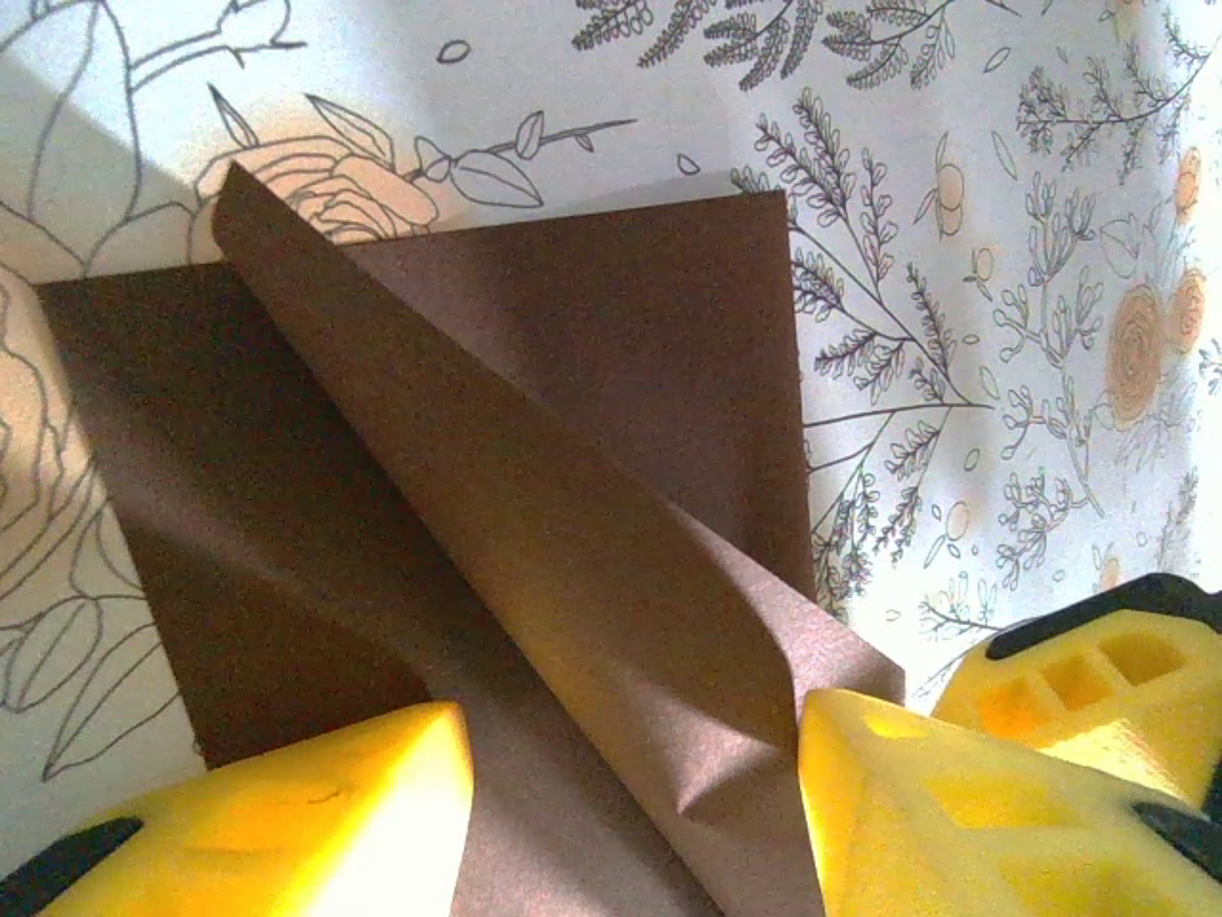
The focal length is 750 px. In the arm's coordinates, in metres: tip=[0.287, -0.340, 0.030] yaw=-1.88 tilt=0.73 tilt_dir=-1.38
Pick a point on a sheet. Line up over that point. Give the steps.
Sheet: at (611, 325)
Going straight down, the gripper lands at: (594, 709)
Gap right in the image ≈ 0.006 m
Gap up in the image ≈ 0.051 m
Image right, in the arm's axes = (cos(yaw), sin(yaw)) = (cos(-1.88), sin(-1.88)) = (-0.304, -0.953)
Image up, in the arm's axes = (-sin(yaw), cos(yaw)) = (0.953, -0.304)
Move = gap right × image right + gap up × image up = 0.006 × (-0.304, -0.953) + 0.051 × (0.953, -0.304) = (0.047, -0.021) m
New position = tip + move = (0.287, -0.340) + (0.047, -0.021) = (0.334, -0.361) m
Length of the move = √(0.047² + (-0.021)²) = 0.051 m
Lined up to begin with (within 0.02 m)? 0.051 ≥ 0.02, so no
